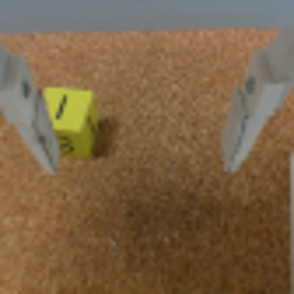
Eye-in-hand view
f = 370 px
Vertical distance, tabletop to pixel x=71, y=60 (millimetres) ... 0
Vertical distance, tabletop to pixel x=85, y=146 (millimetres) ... 16
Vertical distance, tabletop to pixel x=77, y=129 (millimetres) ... 36
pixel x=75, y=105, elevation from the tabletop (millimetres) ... 35
